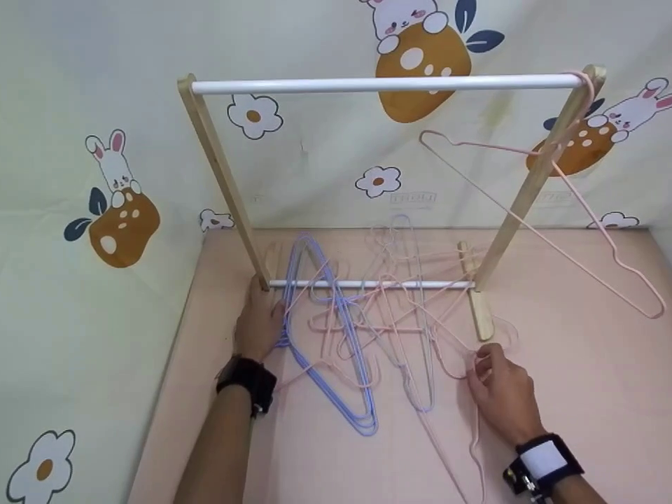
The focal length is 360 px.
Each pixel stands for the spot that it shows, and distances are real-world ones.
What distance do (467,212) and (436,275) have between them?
0.153m

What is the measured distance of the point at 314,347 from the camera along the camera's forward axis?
68.6cm

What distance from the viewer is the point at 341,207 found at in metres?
0.765

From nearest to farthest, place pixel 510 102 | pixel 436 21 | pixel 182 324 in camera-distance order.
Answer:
pixel 436 21 < pixel 510 102 < pixel 182 324

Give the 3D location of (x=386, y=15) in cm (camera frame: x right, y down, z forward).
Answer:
(6.2, -29.0, 44.6)

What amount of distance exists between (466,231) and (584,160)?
265 millimetres

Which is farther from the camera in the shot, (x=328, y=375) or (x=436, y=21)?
(x=328, y=375)

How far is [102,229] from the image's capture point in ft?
1.654

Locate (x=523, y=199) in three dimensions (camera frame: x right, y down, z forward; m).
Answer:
(0.267, -0.074, 0.517)

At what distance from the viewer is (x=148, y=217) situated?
0.586m

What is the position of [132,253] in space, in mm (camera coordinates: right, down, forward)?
(-316, 3, 569)

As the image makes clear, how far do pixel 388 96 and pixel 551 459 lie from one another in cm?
52.7

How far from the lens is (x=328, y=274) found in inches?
28.70

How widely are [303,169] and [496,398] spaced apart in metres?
0.498

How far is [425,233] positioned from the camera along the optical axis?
2.715 feet

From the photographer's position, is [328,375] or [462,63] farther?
[328,375]

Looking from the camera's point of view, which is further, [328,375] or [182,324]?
[182,324]

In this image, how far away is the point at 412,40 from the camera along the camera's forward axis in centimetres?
47.1

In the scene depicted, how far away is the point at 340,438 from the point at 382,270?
33.2cm

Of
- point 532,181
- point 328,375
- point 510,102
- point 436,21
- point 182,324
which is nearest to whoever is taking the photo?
point 436,21

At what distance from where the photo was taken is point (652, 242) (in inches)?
31.30

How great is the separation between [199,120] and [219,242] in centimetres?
46.5

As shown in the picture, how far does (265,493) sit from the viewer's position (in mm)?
550
